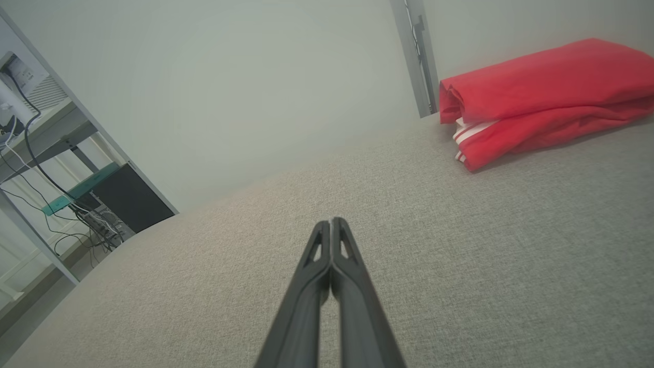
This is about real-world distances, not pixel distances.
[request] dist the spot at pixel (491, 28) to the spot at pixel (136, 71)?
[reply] roughly 38.3 inches
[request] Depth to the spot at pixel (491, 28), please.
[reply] roughly 25.8 inches
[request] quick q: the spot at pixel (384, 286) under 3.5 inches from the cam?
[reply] no
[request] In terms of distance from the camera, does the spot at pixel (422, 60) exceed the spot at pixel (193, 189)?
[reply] no
